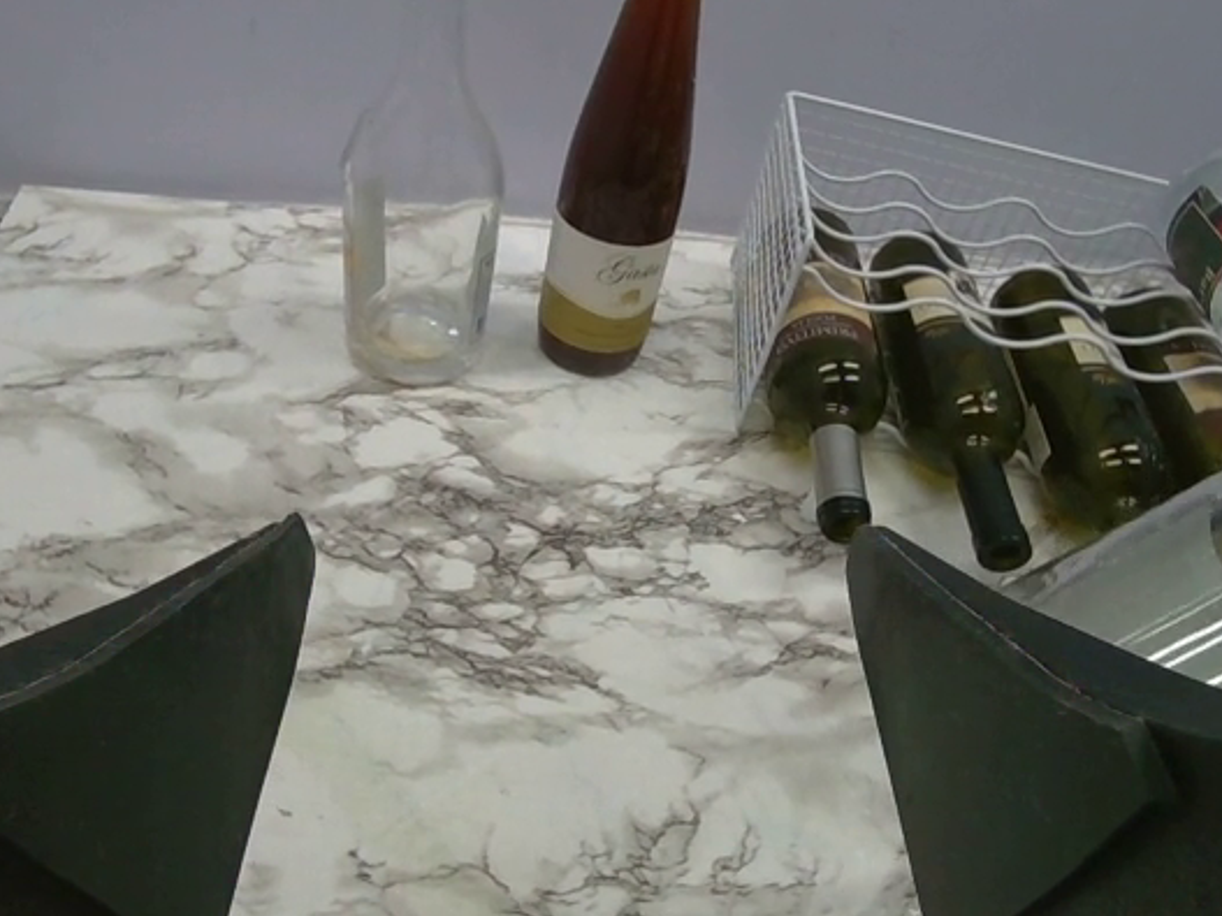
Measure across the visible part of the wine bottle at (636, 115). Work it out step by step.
Real span ≈ 6.1 cm
Opposite edges: (584, 105), (691, 127)
Apparent span = √((691 - 584)² + (127 - 105)²) = 109 px
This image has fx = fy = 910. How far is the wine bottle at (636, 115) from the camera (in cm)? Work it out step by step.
Distance = focal length · real span / apparent span = 910 · 6.1 / 109 = 50.9 cm
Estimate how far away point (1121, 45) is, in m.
0.729
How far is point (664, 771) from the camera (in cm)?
41.6
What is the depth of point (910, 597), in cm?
12.0
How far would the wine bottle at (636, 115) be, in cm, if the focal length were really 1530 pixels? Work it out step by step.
Distance = focal length · real span / apparent span = 1530 · 6.1 / 109 = 85.6 cm
